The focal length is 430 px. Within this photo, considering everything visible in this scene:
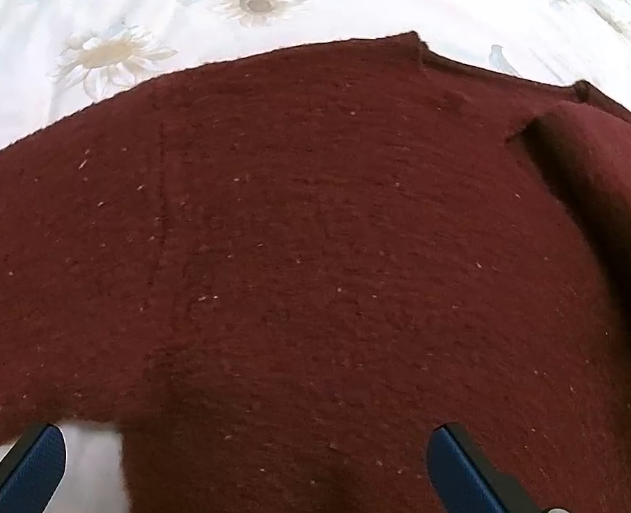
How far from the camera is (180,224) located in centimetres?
14.9

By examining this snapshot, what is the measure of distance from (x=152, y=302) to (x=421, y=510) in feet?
0.373

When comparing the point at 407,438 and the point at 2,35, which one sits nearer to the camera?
the point at 407,438

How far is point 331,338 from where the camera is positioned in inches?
5.50

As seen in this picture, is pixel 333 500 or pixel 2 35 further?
pixel 2 35

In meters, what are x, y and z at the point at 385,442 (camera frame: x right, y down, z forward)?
(0.024, 0.058, 0.126)

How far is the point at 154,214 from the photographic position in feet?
0.487

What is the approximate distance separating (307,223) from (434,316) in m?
0.057

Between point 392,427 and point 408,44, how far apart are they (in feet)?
0.623

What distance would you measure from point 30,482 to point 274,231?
0.114 meters

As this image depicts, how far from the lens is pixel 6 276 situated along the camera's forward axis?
0.127 m

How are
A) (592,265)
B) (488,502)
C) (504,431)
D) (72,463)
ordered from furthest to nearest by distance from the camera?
(592,265)
(504,431)
(72,463)
(488,502)

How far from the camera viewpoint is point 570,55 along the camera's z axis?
0.880 feet

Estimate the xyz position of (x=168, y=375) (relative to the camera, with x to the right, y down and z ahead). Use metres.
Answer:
(-0.046, 0.038, 0.126)

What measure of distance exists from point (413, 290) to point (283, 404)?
0.199 ft

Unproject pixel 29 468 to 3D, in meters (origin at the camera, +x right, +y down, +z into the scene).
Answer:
(-0.065, 0.048, 0.072)

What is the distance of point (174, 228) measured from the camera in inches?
5.83

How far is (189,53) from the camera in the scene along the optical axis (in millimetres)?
198

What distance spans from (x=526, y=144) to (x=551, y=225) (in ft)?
0.171

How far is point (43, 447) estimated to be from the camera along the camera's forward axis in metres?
0.081

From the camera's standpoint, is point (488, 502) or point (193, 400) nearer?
point (488, 502)

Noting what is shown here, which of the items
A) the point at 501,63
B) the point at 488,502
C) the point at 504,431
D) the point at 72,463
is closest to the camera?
the point at 488,502

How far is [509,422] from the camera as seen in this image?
0.133 m
